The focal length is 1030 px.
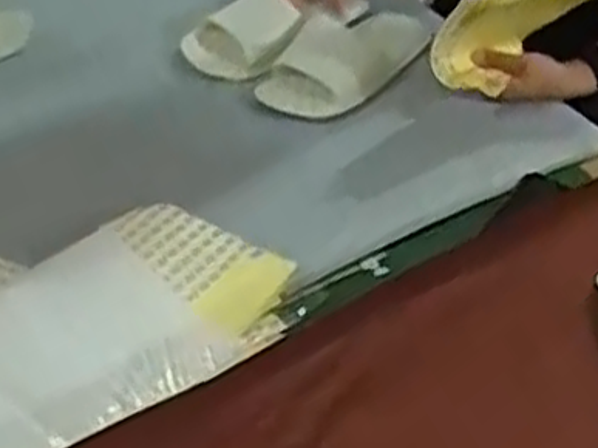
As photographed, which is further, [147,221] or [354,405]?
[147,221]

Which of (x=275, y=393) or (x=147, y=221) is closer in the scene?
(x=275, y=393)

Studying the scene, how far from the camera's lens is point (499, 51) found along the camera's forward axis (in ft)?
3.303

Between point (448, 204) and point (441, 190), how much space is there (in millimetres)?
16

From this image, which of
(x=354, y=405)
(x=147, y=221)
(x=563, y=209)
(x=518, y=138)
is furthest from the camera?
(x=518, y=138)

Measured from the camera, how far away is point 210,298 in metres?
0.838

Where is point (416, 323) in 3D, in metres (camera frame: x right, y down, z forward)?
(0.081, 0.069, 0.705)

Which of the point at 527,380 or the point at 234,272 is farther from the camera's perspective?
the point at 234,272

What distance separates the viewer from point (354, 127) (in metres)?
1.015

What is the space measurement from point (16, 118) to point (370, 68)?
1.209 feet

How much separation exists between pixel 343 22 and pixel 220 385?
544mm

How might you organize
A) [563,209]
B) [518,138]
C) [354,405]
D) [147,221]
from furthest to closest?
[518,138], [147,221], [563,209], [354,405]

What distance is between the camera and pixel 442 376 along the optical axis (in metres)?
0.674

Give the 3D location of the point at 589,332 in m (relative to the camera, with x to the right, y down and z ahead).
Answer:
(0.198, 0.074, 0.692)

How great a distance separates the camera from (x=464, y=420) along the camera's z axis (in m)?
0.648

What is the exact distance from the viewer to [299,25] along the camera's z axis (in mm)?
1078

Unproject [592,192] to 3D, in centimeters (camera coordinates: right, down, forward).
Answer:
(23.9, -2.6, 82.6)

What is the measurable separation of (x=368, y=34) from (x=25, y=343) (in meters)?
0.504

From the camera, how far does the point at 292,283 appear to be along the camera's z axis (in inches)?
33.64

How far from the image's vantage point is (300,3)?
1.140 meters

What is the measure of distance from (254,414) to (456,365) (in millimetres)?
138

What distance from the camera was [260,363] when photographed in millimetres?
692
